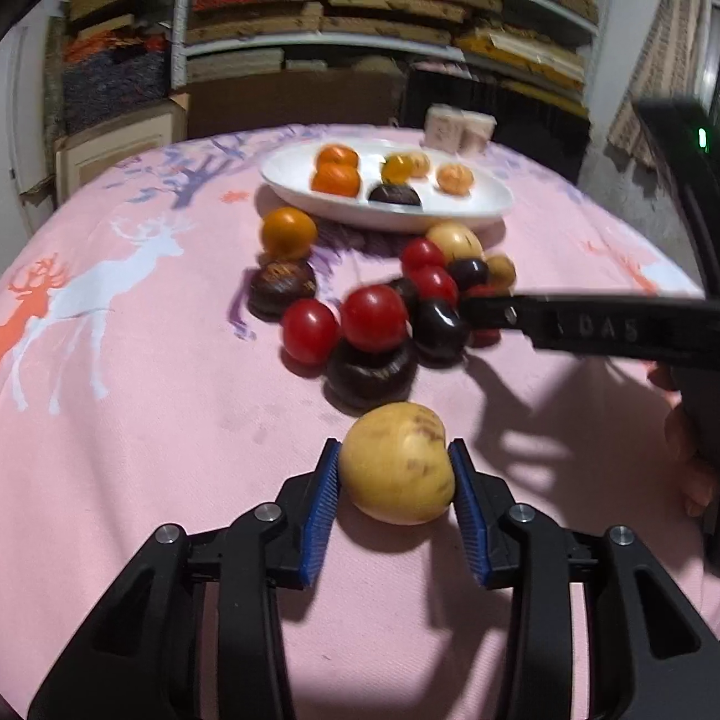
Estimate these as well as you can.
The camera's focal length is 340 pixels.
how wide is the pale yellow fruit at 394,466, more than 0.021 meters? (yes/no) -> yes
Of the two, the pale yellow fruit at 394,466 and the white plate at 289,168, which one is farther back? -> the white plate
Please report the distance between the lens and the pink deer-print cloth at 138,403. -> about 0.126 meters
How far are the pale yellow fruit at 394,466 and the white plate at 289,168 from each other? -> about 0.343 meters
